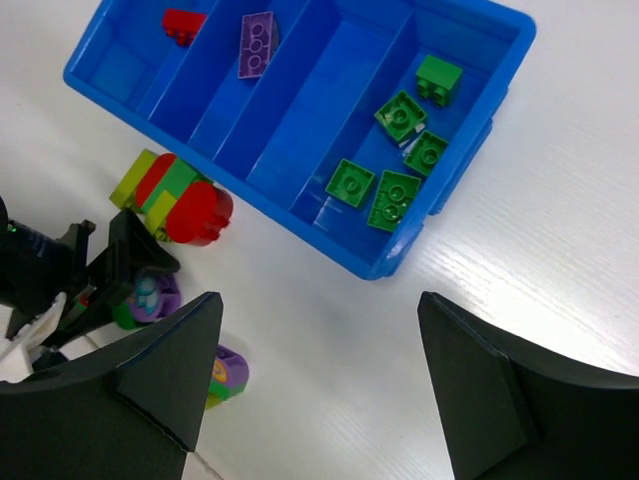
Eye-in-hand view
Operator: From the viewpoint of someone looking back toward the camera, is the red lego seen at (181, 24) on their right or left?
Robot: Right
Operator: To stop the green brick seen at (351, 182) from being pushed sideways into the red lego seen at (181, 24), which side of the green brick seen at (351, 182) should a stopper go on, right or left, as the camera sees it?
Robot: Left
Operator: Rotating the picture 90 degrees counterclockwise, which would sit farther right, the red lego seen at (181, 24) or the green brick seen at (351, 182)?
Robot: The green brick
